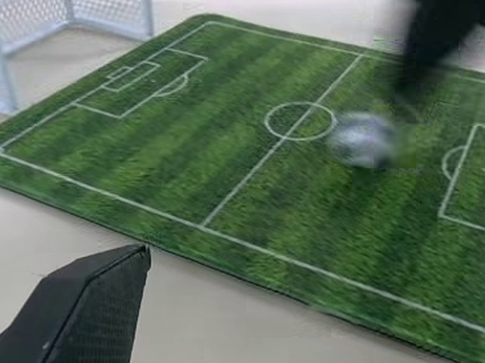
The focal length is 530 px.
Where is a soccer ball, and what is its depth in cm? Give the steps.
Pixel: (361, 139)
Endpoints: (330, 134), (396, 145)
Size in the image = √((396 - 330)² + (145 - 134)²) = 67 px
Actual size ≈ 3.0 cm
Depth = focal length · actual size / size in the image = 530 · 3.0 / 67 = 23.7 cm
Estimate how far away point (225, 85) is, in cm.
26.7
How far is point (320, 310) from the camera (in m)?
0.158
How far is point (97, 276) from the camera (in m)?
0.080
